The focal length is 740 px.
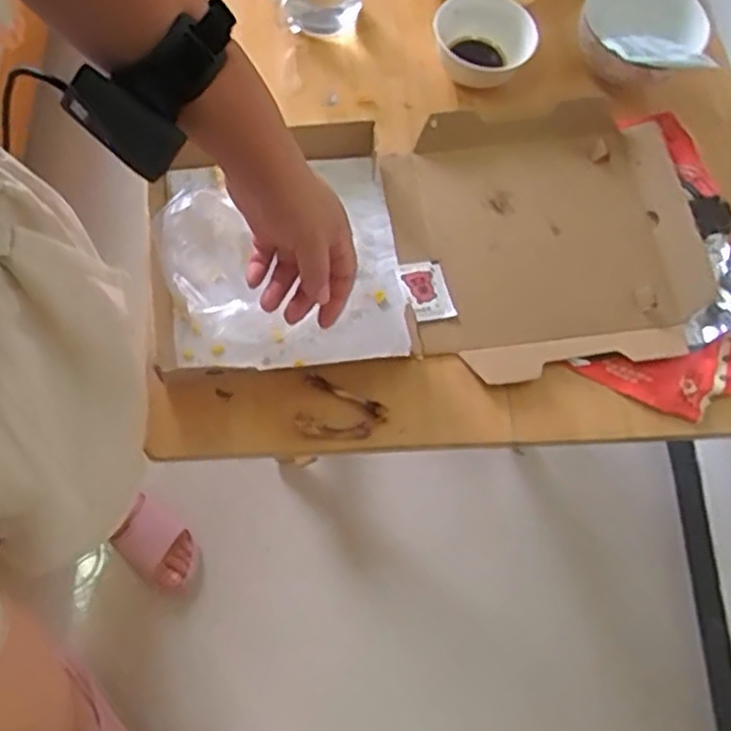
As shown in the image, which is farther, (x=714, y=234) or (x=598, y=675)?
(x=598, y=675)

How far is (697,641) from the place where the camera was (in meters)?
1.172

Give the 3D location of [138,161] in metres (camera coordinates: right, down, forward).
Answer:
(-0.134, -0.121, 0.424)

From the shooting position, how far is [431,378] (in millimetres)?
714

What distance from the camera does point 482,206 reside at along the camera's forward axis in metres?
0.779

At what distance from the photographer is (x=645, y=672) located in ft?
3.867

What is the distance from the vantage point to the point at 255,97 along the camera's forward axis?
17.57 inches

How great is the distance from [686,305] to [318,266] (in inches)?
16.76

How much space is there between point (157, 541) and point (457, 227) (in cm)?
70.6

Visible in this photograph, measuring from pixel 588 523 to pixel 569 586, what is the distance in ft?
0.357

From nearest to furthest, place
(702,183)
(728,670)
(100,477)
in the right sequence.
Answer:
(100,477)
(702,183)
(728,670)

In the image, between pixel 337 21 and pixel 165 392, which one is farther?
pixel 337 21

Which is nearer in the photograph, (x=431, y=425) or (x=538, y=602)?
(x=431, y=425)

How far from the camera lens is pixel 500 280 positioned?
75.4 cm

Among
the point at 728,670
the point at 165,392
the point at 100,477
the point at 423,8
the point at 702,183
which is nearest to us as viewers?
the point at 100,477

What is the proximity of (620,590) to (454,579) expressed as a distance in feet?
0.843

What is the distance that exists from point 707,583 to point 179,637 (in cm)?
84.9

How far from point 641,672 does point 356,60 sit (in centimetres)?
98.2

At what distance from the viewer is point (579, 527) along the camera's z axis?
125.3 cm

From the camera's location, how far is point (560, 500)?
1.269 m

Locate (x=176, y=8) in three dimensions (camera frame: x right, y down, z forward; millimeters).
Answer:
(-104, -196, 393)

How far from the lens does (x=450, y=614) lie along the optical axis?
1207mm

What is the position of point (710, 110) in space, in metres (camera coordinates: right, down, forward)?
(0.408, -0.303, 0.892)
